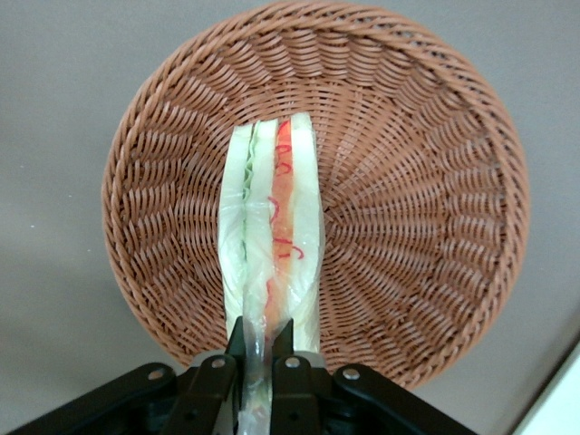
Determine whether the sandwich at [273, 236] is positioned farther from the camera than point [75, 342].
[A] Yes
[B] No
B
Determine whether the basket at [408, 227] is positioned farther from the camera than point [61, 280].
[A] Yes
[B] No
B
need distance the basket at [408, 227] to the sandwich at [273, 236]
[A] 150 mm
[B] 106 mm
A
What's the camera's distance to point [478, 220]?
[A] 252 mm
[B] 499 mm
A
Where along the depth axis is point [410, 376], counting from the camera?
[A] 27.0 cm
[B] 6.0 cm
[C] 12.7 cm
A
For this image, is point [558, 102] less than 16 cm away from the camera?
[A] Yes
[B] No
B
